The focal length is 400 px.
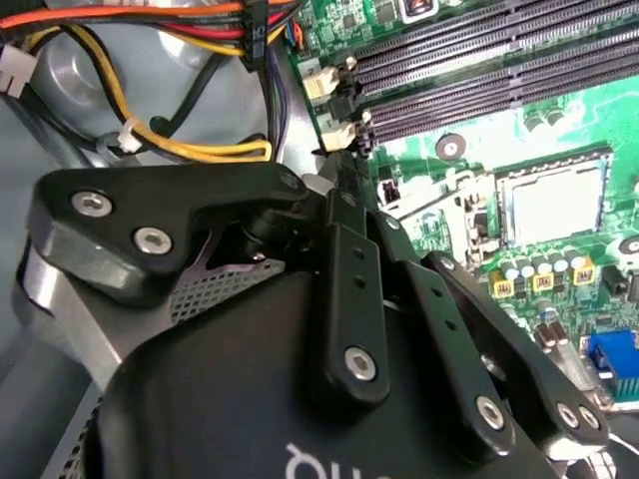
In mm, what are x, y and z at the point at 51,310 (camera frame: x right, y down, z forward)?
(-50, 14, 74)

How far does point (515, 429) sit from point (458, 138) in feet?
0.362

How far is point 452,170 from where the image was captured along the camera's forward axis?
165 mm

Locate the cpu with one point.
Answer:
[552,202]

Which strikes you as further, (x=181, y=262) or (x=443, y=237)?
(x=443, y=237)

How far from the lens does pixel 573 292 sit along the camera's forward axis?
208 mm

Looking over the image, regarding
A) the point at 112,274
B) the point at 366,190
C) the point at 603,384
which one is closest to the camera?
the point at 112,274

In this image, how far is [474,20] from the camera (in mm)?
124

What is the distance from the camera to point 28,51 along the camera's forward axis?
0.462ft

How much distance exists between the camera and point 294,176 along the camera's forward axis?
0.122 metres

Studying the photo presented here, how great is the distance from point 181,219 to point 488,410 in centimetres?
7.0

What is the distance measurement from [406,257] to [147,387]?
0.082 m

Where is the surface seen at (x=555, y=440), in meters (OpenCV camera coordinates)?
(0.050, 0.043, 0.083)

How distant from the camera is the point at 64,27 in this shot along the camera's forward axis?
12.7cm

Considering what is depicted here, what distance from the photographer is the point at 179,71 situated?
0.510 ft

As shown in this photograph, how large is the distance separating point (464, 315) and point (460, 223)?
0.239 feet

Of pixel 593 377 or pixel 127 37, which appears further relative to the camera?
pixel 593 377

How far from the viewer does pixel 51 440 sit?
134 millimetres
